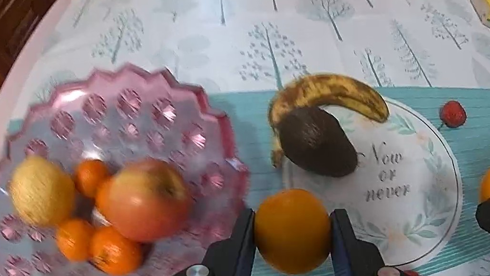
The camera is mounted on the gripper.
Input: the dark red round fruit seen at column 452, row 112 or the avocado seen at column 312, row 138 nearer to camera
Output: avocado
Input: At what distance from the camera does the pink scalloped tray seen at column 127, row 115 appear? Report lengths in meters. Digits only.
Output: 0.264
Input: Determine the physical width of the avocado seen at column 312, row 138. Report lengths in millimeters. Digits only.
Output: 55
